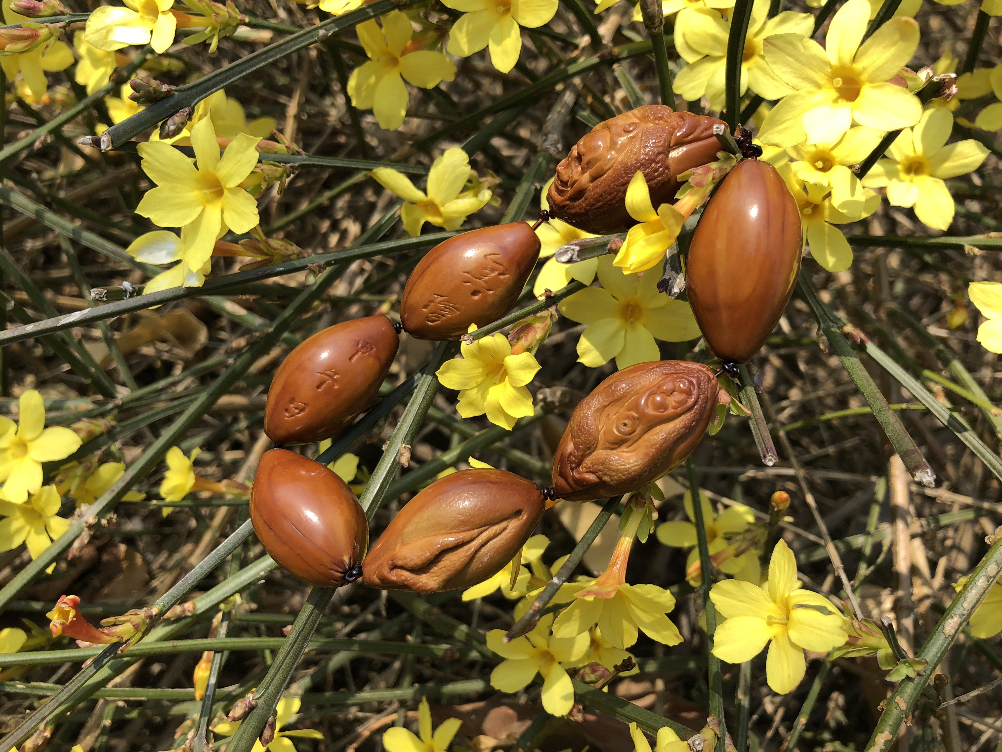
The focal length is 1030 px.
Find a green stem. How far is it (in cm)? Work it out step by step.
Location: (868, 388)
Edges: (800, 276), (930, 486)
Apparent size = √((930 − 800)² + (486 − 276)²) = 247 px
True size ≈ 3.8 cm
Depth = focal length × true size ÷ apparent size = 1030 × 3.8 ÷ 247 = 15.8 cm
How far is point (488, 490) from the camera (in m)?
0.149
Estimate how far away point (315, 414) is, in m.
0.158
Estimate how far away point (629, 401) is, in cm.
14.3
